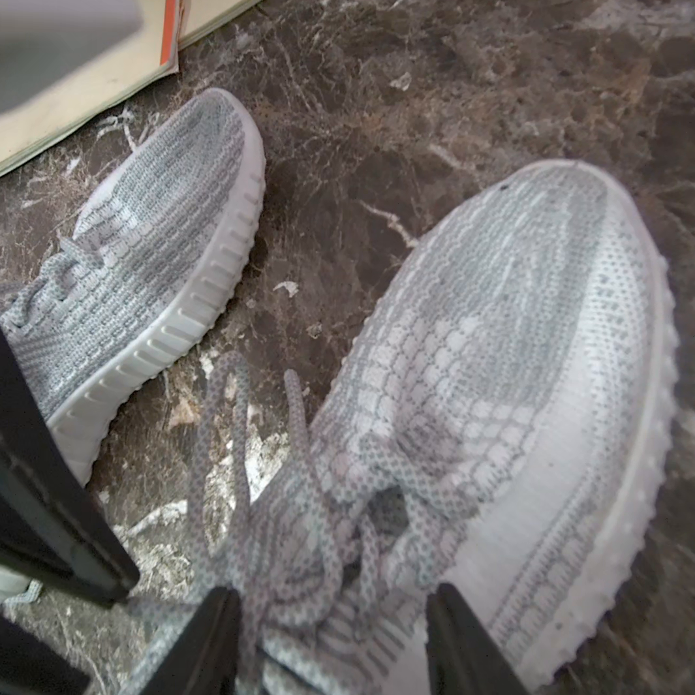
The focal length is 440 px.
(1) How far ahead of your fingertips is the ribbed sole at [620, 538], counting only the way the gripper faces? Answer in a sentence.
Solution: The along-axis distance from the fingertips to the ribbed sole at [620, 538] works out to 1.4 cm.
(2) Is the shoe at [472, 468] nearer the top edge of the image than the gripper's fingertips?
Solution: Yes.
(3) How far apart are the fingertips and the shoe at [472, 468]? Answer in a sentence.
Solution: Measured from the fingertips, the shoe at [472, 468] is 4.8 cm away.
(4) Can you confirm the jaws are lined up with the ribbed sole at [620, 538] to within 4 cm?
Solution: no
